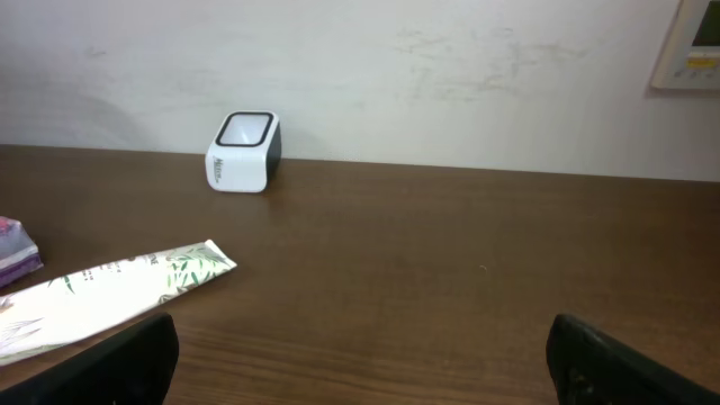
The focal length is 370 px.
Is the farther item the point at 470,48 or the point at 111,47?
the point at 111,47

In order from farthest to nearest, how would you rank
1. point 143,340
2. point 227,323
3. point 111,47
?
point 111,47 > point 227,323 > point 143,340

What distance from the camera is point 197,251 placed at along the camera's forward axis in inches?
14.63

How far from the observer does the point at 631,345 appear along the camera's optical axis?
0.299 m

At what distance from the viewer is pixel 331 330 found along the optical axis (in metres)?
0.312

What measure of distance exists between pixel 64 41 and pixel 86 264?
44.9 centimetres

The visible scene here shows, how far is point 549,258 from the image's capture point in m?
0.401

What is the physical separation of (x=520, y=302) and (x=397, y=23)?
40.6cm

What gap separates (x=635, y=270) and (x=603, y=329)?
0.368ft

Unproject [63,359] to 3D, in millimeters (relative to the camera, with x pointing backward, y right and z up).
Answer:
(-286, -232, -125)

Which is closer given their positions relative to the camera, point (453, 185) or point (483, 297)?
point (483, 297)

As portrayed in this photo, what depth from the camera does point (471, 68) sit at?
53.8 cm

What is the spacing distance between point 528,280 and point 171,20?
62.1 centimetres

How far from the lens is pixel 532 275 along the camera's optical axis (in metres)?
0.376

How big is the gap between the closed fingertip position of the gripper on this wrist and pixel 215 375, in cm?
23.0

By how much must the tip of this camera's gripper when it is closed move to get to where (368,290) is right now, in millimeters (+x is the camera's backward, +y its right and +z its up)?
(-260, 12, -52)

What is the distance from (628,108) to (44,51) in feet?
3.111

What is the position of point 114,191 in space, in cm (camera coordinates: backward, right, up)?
(-53.8, -36.0, 1.4)

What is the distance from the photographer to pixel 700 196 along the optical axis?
0.527 m

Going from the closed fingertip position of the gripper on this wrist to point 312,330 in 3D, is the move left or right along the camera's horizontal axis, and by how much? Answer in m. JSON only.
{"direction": "left", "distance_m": 0.038}

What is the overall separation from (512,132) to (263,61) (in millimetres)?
409

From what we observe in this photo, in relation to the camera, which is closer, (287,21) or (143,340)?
(143,340)

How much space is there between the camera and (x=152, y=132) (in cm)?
66.6

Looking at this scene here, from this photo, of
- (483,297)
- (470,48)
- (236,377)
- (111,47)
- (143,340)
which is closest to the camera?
(143,340)

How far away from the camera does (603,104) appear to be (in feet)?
1.756

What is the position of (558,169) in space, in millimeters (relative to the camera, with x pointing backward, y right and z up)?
(-593, 329, 52)

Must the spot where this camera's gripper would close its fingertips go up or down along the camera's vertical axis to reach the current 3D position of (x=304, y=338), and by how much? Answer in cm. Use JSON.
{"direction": "down", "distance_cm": 7.9}
